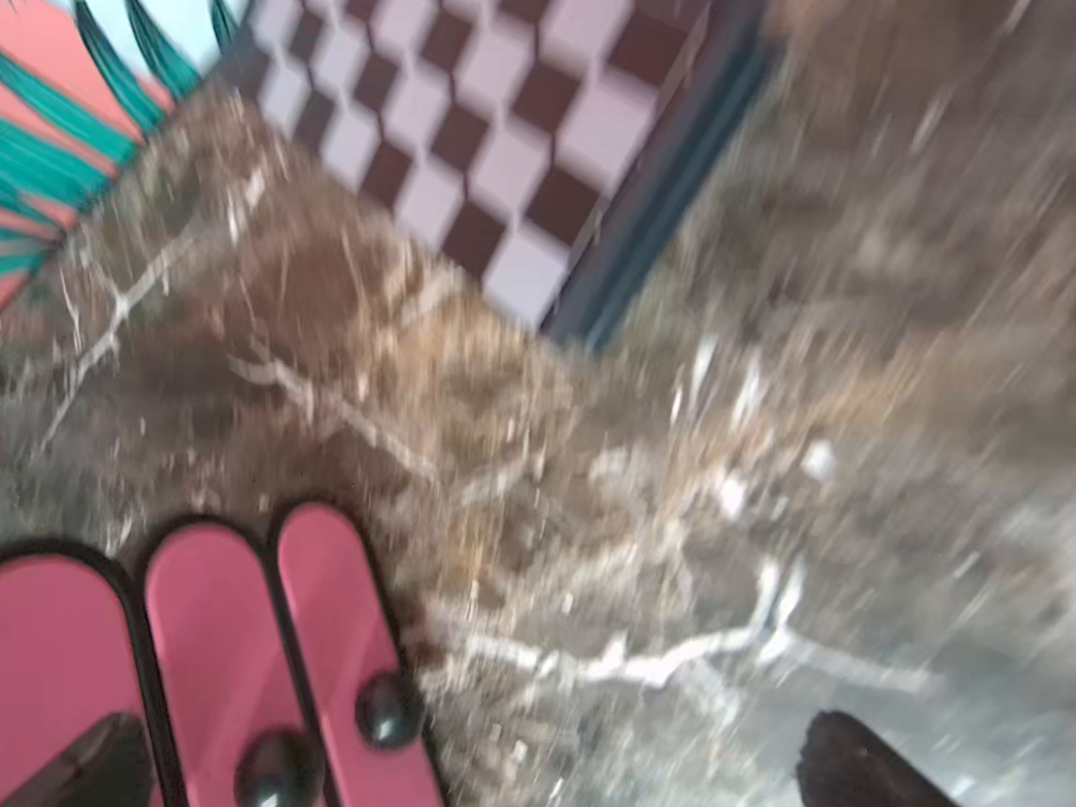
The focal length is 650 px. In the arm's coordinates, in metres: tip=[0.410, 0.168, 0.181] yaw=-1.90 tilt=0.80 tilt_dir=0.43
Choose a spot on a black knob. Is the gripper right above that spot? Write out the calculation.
Black knob: pixel (280, 769)
Spot straight below the gripper: (747, 560)
Offset right in the image ≈ -0.123 m
Offset up in the image ≈ -0.061 m
Image right, in the arm's axes = (cos(yaw), sin(yaw)) = (cos(-1.90), sin(-1.90)) = (-0.323, -0.946)
Image up, in the arm's axes = (-sin(yaw), cos(yaw)) = (0.946, -0.323)
Move = offset right · image right + offset up · image up = -0.123 · (-0.323, -0.946) + (-0.061) · (0.946, -0.323) = (-0.018, 0.136) m
Target = tip + move = (0.410, 0.168) + (-0.018, 0.136) = (0.392, 0.304) m
Distance to move = √((-0.018)² + 0.136²) = 0.137 m
Lined up (within 0.02 m)? 0.137 ≥ 0.02, so no
